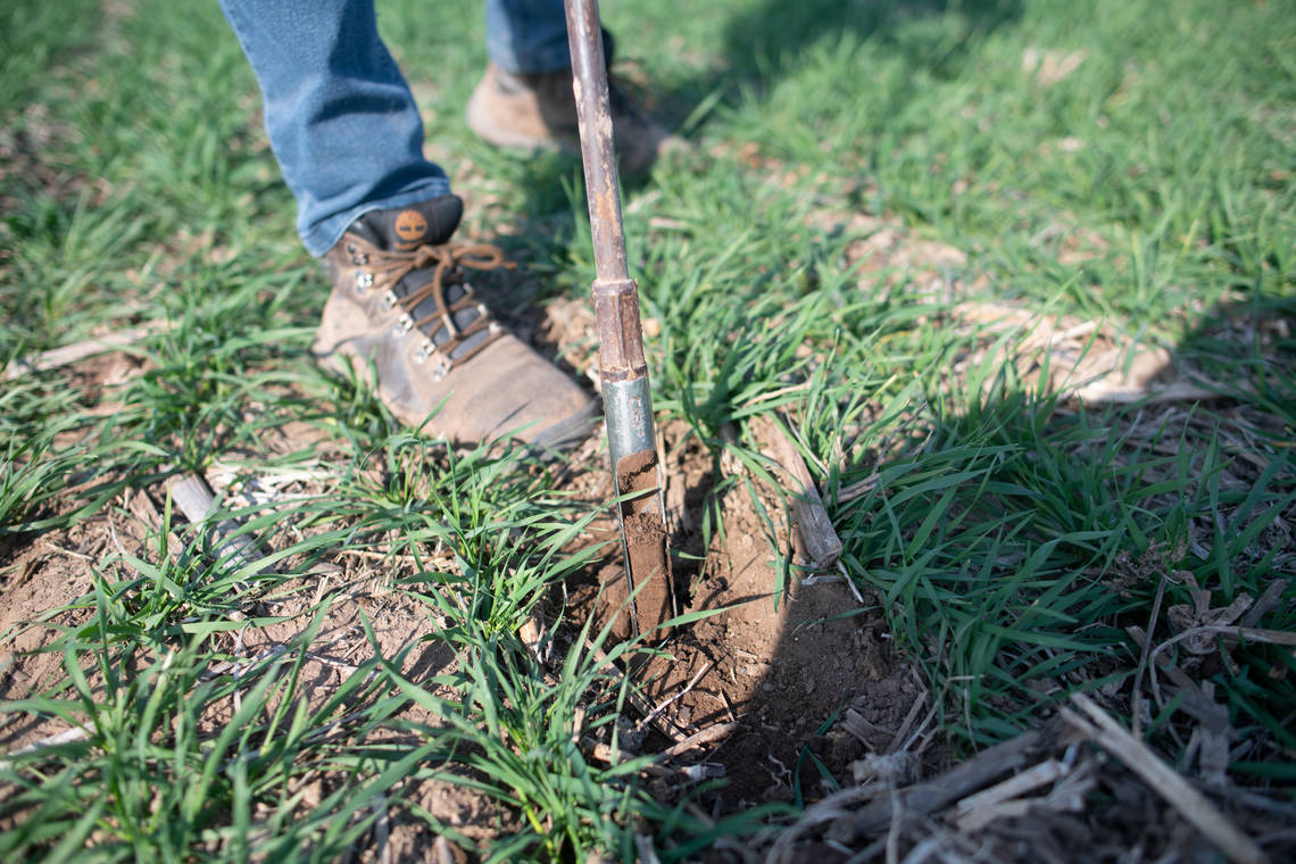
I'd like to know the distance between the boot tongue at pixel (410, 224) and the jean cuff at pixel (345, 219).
Straight line: 2.2 in.

